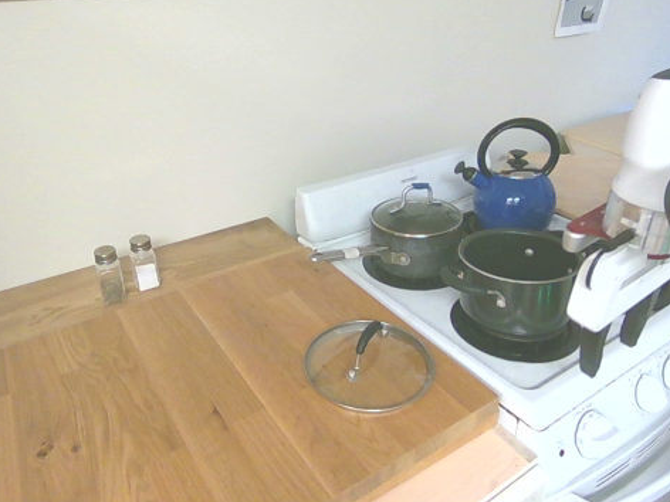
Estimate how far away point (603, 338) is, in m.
0.620
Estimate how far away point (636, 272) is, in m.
0.590
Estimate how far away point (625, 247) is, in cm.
57.7
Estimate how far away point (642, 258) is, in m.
0.577
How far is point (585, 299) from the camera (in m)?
0.575
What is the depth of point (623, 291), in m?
0.582
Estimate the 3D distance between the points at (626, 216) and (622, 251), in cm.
3.6
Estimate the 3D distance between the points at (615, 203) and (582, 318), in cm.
12.3
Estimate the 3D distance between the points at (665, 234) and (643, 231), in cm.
1.8
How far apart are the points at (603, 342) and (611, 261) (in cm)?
11.7
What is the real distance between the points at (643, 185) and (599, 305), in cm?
12.6
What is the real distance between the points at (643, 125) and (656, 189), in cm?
6.3
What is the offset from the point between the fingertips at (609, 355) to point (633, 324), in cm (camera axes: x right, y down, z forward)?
3.3, -3.6, 0.6
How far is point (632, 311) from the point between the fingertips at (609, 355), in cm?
6.0
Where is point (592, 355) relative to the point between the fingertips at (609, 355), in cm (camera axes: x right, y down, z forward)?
-4.2, -1.1, -4.3
